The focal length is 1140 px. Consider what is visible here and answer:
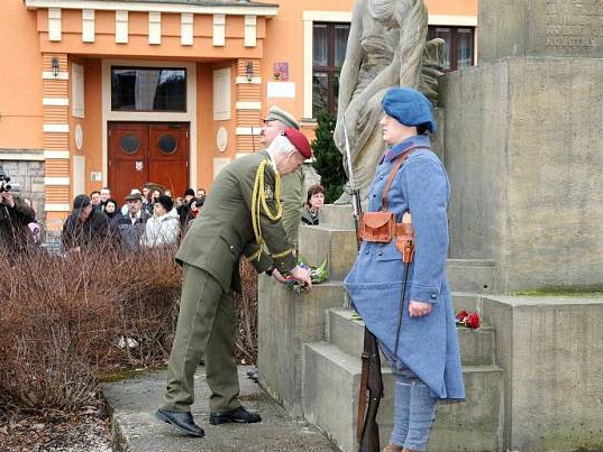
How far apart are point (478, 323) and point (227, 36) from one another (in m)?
19.8

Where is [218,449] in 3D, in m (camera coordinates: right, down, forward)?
(-0.44, 1.17, 6.00)

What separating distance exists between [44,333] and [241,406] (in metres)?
1.58

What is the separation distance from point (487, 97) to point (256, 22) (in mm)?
19261

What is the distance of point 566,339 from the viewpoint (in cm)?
576

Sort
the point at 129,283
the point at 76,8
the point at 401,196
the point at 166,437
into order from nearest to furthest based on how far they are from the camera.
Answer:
the point at 401,196 → the point at 166,437 → the point at 129,283 → the point at 76,8

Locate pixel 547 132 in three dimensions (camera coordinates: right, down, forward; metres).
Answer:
(1.33, -0.50, 6.14)

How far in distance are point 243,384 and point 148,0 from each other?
57.3 feet

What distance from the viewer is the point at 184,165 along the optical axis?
89.0 ft

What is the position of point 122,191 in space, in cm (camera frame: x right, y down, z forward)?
(-417, -81, 2691)

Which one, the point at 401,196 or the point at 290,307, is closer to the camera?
the point at 401,196

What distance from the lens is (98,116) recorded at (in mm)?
26410

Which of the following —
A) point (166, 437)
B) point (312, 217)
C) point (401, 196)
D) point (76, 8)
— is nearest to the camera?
point (401, 196)

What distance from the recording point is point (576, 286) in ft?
20.3

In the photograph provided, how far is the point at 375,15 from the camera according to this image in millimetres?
7434

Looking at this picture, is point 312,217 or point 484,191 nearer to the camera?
point 484,191

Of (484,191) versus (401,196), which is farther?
(484,191)

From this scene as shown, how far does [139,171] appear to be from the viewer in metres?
26.8

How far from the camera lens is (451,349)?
5.26m

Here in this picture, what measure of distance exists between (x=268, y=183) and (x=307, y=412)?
137 centimetres

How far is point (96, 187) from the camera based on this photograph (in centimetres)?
2646

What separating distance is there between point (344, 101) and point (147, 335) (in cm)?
323

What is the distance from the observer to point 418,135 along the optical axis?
5385 mm
